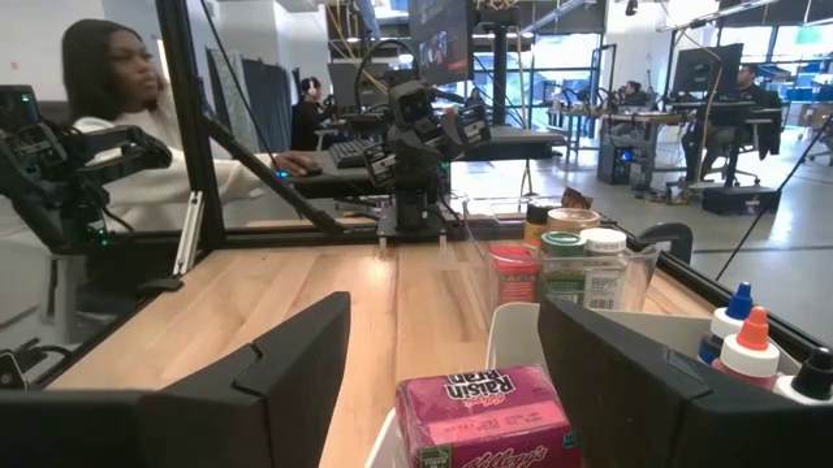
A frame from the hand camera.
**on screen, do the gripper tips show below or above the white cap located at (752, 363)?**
above

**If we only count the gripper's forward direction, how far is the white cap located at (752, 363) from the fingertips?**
around 112mm

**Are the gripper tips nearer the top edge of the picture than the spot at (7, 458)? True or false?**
true

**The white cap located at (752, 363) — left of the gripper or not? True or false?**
false

